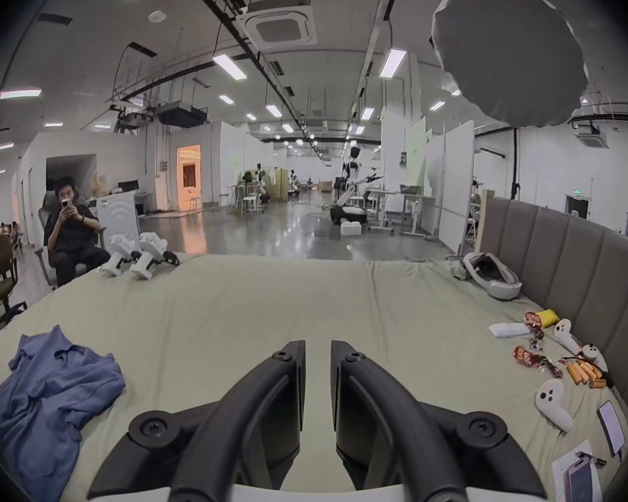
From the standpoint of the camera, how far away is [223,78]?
478.6 cm

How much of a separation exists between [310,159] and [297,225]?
3.65 meters

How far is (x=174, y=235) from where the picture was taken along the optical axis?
362.7 cm

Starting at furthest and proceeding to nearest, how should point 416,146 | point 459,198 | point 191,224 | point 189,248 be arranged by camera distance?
1. point 191,224
2. point 416,146
3. point 189,248
4. point 459,198

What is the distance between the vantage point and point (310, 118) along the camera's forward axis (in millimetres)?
6828

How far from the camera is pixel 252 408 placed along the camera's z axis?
56mm

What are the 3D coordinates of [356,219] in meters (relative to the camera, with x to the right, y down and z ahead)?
(0.787, -0.592, 3.900)

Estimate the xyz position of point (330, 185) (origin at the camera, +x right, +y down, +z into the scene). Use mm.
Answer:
(524, -2086, 6636)

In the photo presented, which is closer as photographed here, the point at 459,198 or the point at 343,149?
the point at 459,198

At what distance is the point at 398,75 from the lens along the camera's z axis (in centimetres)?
446.8

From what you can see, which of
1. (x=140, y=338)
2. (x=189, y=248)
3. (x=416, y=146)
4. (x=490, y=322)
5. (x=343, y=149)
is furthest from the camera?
(x=343, y=149)

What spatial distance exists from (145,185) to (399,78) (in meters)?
8.50

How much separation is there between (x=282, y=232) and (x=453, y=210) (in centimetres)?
274.6

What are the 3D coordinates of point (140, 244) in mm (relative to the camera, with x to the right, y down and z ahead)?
(-728, -32, 712)

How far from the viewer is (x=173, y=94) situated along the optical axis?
4645mm

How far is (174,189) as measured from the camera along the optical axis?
6.21 metres

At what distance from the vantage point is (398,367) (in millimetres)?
364

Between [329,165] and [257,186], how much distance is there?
2427mm

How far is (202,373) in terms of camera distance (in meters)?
0.33

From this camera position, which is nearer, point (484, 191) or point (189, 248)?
point (484, 191)

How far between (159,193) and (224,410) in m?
8.00

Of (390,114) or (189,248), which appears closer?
(189,248)

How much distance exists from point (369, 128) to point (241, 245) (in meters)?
5.97
